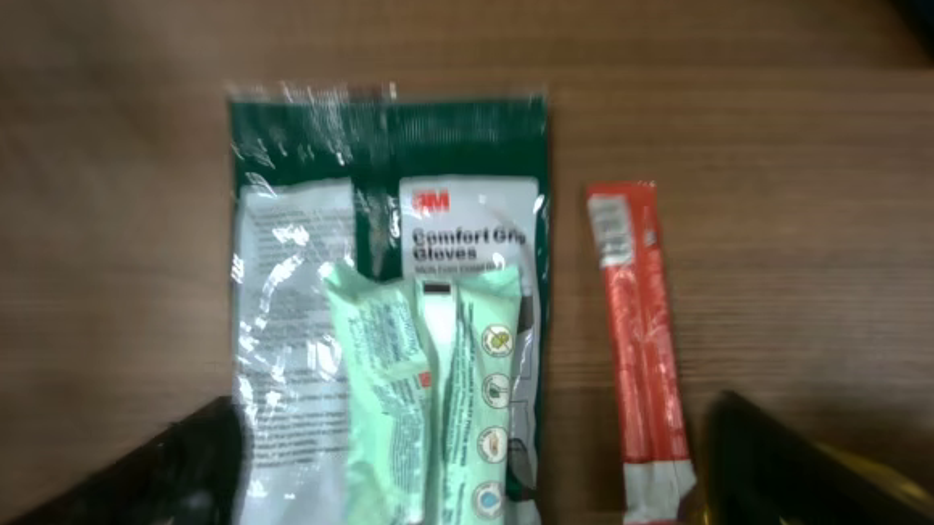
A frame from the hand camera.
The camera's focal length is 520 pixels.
**L/R offset to the pack near (392, 184) from the tips?**
0.036 metres left

**How far should the end effector advance along its axis to be level with the pack near (392, 184)?**
0.141 metres

